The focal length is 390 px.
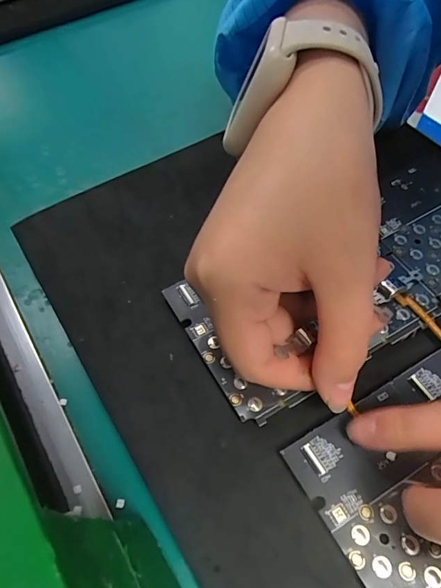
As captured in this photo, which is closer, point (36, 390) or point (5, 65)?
point (36, 390)

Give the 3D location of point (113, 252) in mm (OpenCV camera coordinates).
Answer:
(-58, -21, 209)

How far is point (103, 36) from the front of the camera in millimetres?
412

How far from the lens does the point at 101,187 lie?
0.783 ft

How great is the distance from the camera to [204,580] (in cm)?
12.9

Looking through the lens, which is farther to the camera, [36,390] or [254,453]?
[36,390]

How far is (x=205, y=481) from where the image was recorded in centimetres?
14.7

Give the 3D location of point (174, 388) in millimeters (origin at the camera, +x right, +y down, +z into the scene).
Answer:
(-20, 42, 167)

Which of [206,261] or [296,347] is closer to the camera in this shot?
[206,261]

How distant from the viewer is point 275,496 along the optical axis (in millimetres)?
144

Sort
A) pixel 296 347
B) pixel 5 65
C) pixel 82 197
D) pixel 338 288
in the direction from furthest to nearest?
pixel 5 65 > pixel 82 197 > pixel 296 347 > pixel 338 288

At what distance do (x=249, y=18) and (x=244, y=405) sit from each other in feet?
0.599

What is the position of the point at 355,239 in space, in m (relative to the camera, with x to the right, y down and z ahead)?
(0.045, -0.017, 0.131)

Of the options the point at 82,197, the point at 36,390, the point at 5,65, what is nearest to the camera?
the point at 36,390

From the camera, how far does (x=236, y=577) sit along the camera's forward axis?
0.423ft

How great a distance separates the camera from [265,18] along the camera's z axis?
0.197m

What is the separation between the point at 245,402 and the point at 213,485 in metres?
0.035

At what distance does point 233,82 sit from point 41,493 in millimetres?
236

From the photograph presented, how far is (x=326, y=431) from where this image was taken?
15.2cm

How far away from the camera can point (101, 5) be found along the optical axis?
0.388m

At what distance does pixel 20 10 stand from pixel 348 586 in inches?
20.07

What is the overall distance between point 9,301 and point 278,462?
172 millimetres
